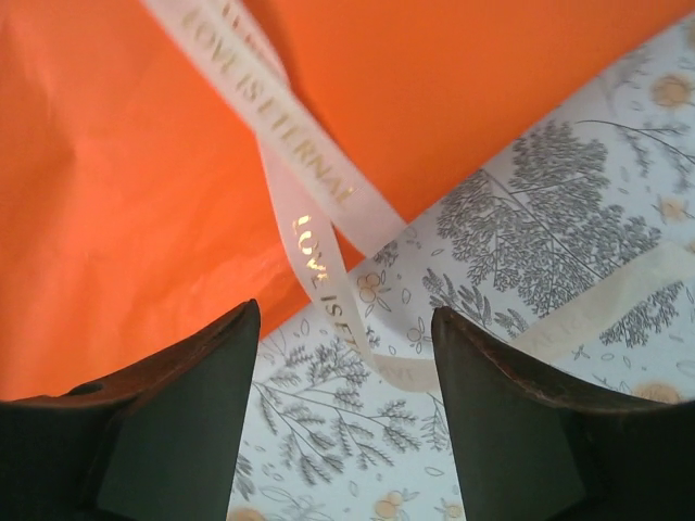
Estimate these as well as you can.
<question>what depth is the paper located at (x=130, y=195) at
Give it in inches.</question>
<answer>That's 8.3 inches.</answer>
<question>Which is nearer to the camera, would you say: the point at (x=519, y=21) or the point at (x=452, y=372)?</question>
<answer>It's the point at (x=452, y=372).</answer>
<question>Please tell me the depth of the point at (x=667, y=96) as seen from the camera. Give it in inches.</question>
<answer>9.6 inches or so.</answer>
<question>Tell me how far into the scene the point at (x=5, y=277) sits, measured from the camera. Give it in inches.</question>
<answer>Looks like 8.4 inches.</answer>
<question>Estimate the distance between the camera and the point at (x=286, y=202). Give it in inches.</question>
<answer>Depth: 7.8 inches.</answer>
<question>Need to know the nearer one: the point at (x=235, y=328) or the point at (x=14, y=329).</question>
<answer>The point at (x=235, y=328).</answer>
